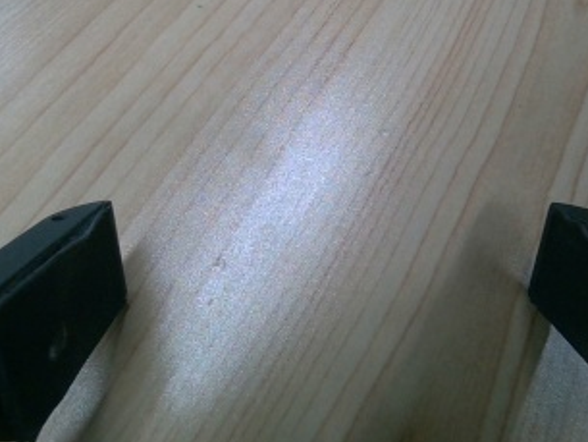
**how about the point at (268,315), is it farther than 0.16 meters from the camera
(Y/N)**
N.

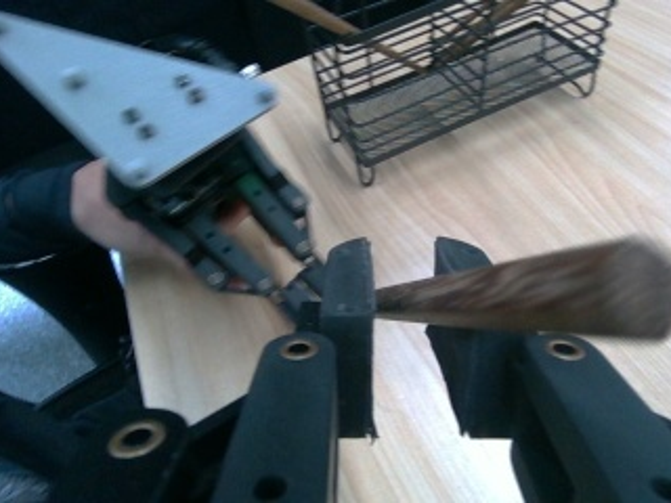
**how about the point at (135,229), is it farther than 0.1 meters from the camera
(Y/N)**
Y.

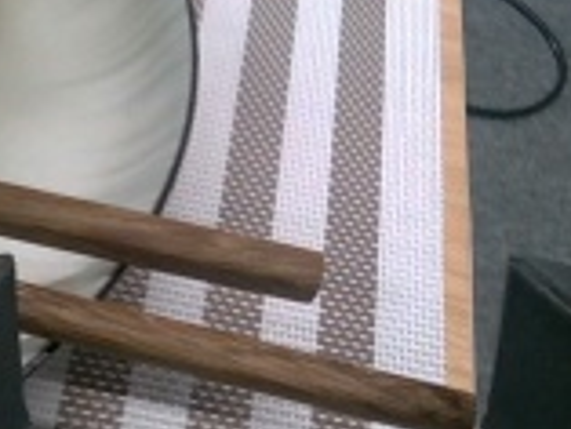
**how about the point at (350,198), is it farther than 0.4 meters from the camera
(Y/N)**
N.

